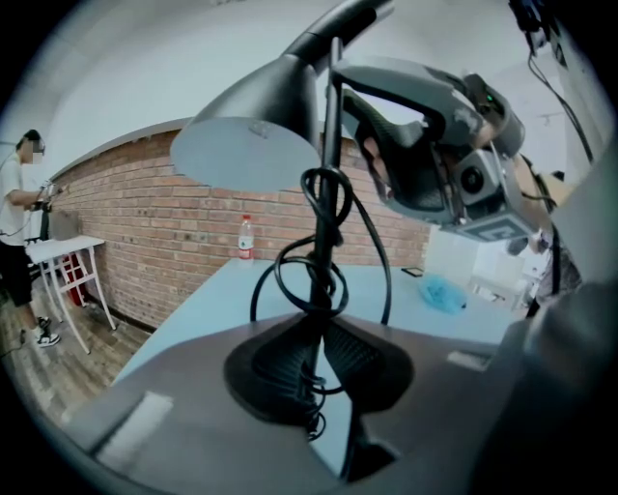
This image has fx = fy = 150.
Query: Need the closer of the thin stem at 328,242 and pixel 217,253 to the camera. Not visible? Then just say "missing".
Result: For the thin stem at 328,242 versus pixel 217,253, closer to the camera is the thin stem at 328,242.
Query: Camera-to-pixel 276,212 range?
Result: Along the camera's viewing axis, pixel 276,212 is 70.1 centimetres out.
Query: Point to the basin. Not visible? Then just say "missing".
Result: missing
